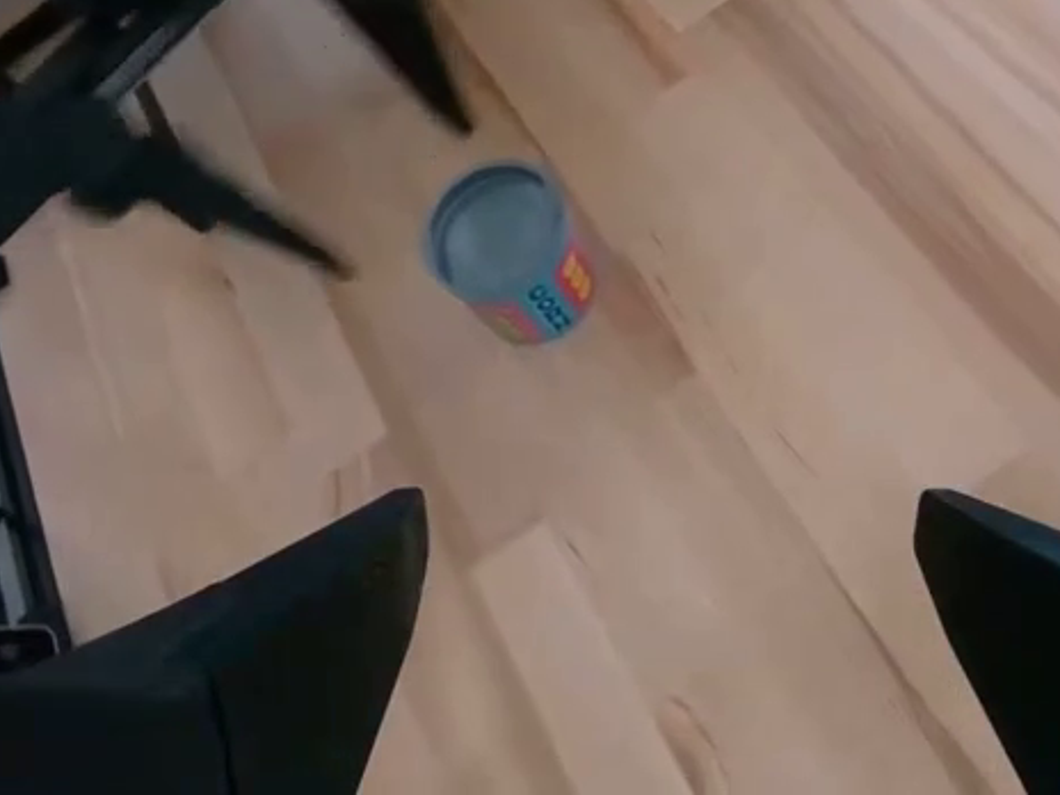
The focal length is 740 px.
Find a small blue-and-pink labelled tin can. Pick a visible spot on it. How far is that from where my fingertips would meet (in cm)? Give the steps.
Where the fingertips would meet: at (686, 515), depth ≈ 10.9 cm
Small blue-and-pink labelled tin can: at (506, 250), depth ≈ 31.3 cm
Forward = object depth - fingertip depth = 31.3 - 10.9 = 20.4 cm
Right of the fingertips ≈ -5.6 cm
Down from the fingertips ≈ -7.7 cm
Total distance = √(forward² + right² + down²) = √(20.4² + (-5.6)² + (-7.7)²) = 22.5 cm
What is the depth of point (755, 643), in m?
0.294
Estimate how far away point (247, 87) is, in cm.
45.5
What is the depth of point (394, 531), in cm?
9.1
